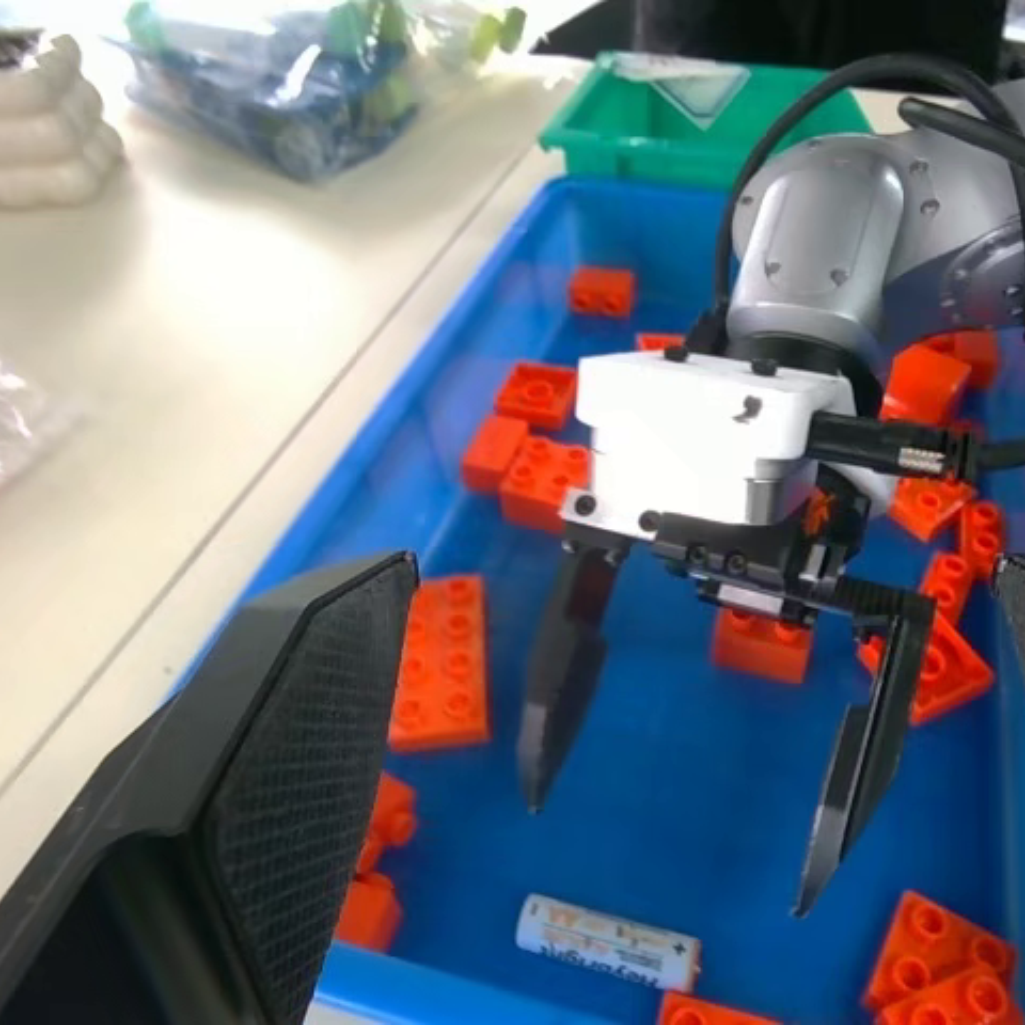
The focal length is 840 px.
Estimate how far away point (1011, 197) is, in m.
0.216
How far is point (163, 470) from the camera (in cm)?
35.8
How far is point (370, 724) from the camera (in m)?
0.085
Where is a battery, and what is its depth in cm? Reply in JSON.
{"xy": [607, 940], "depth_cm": 22.0}
